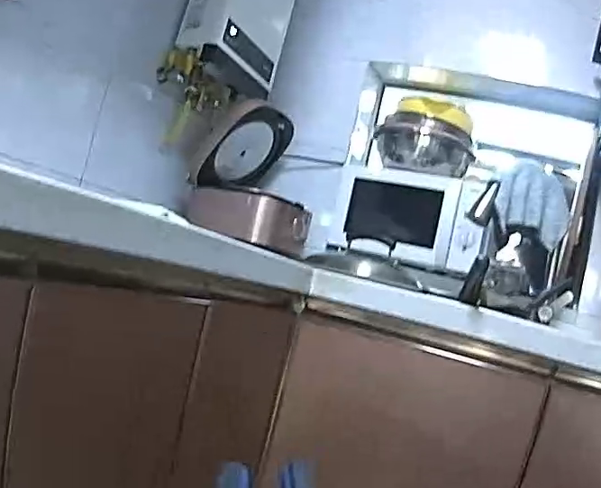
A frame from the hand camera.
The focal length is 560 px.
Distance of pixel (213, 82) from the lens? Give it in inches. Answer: The camera is 57.7 in from pixel (213, 82).
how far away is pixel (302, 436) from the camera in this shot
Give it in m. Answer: Roughly 0.936 m from the viewpoint.
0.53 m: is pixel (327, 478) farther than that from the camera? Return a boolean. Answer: True
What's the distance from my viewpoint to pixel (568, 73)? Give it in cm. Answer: The camera is 143.1 cm from pixel (568, 73).
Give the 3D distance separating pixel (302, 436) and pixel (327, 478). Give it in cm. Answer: About 8.9 cm, straight-line.
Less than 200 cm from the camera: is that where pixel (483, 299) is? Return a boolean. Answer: True
